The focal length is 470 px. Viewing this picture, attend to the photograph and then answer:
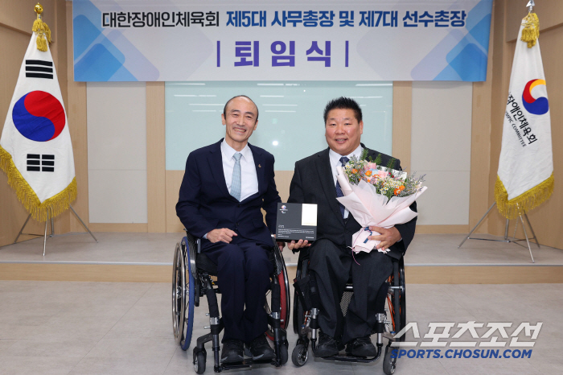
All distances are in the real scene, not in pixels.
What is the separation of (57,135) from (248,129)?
97.2 inches

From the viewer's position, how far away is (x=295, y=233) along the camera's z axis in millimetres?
2170

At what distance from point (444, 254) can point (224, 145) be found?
8.03ft

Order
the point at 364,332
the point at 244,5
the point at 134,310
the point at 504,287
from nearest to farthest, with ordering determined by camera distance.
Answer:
the point at 364,332 → the point at 134,310 → the point at 504,287 → the point at 244,5

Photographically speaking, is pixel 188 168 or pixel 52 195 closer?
pixel 188 168

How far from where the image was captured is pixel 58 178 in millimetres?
4117

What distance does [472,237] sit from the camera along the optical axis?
193 inches

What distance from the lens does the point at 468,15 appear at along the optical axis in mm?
4988

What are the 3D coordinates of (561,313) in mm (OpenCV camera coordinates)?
(1814, 815, 3012)

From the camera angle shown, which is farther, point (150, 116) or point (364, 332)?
point (150, 116)

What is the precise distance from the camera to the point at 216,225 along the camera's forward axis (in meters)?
2.41

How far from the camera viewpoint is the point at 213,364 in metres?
2.30

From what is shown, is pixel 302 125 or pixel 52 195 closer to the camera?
pixel 52 195

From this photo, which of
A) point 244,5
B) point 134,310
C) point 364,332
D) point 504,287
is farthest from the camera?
point 244,5

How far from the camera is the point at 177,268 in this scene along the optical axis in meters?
2.62

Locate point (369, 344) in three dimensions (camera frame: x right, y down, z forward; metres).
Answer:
(0.41, 0.73, 2.18)

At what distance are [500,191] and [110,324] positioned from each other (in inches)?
130

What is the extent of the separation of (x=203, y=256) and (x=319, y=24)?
3514 millimetres

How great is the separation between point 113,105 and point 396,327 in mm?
4177

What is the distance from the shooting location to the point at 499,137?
5.03 metres

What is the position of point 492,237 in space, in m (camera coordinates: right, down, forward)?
(2.25, 0.54, 4.96)

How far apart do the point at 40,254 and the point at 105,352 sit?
198 cm

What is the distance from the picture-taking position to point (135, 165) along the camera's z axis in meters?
5.24
